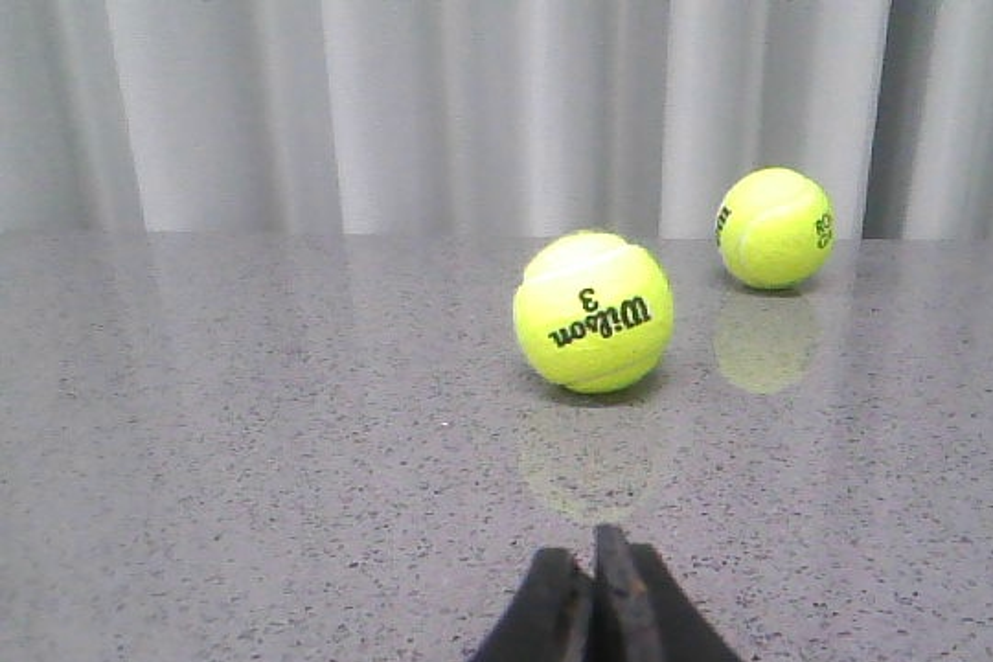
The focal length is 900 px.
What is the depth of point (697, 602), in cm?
25.0
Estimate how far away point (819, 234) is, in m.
0.477
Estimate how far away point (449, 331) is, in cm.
45.1
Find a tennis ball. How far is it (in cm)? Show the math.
Location: (775, 219)
Endpoints: (775, 168), (775, 287)
Apparent size = 287 - 168 = 119 px
Actual size: about 6.3 cm
Distance = focal length * actual size / apparent size = 900 * 6.3 / 119 = 47.6 cm
